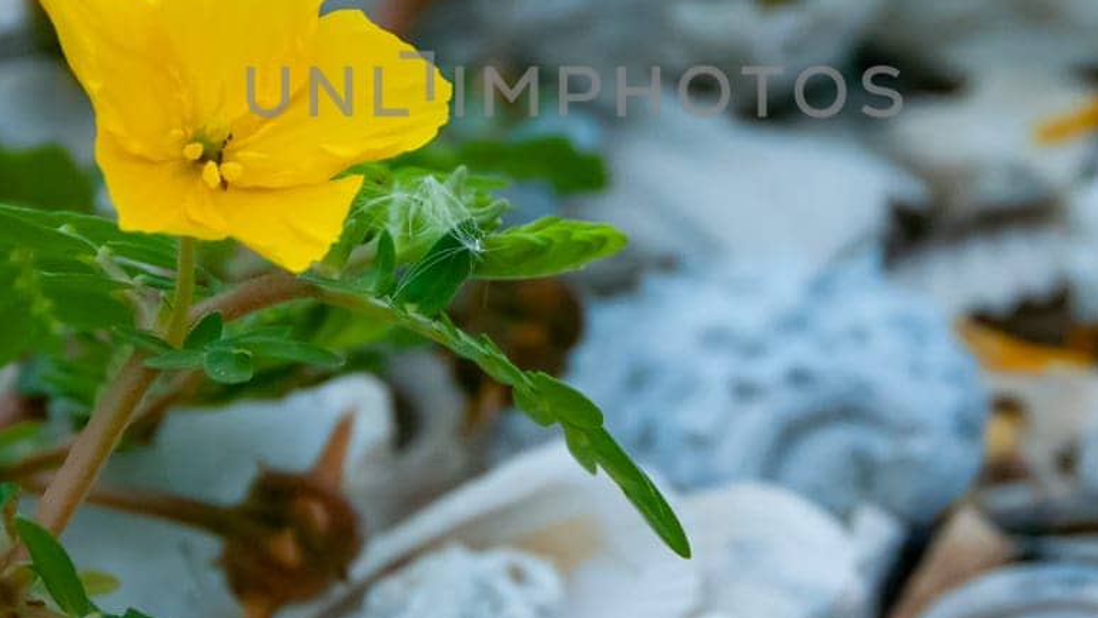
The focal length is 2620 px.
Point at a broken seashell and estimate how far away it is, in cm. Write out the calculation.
Pixel: (789, 383)
Edges: (579, 346), (986, 420)
Span in the image = √((986 - 579)² + (420 - 346)²) = 414 px
Physical span ≈ 4.3 cm
Depth = focal length · physical span / span in the image = 2620 · 4.3 / 414 = 27.2 cm
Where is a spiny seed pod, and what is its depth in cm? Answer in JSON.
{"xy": [287, 543], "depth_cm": 24.1}
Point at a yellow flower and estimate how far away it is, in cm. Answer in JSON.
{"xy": [238, 83], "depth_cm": 19.5}
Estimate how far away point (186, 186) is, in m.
0.19
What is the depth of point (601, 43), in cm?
33.0
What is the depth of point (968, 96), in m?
0.34
